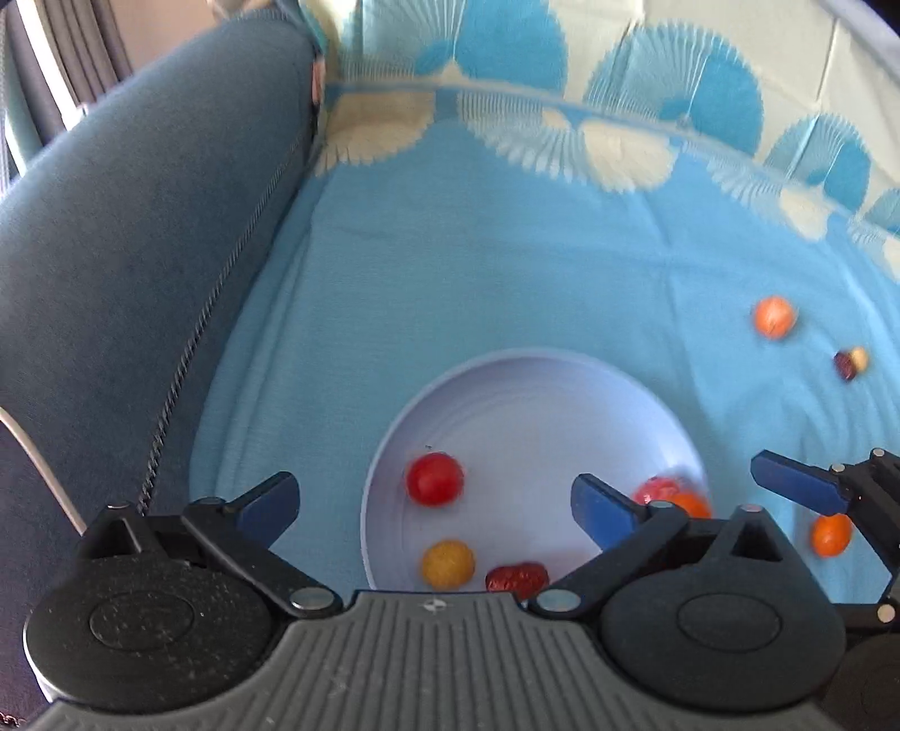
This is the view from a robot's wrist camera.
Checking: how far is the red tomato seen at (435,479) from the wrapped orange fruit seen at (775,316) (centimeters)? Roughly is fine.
approx. 31 cm
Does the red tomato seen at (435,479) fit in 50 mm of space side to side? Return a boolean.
true
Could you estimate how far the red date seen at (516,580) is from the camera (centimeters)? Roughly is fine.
approx. 18 cm
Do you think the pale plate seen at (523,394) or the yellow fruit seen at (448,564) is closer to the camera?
the yellow fruit
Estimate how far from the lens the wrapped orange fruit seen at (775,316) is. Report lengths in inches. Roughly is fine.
approx. 10 in
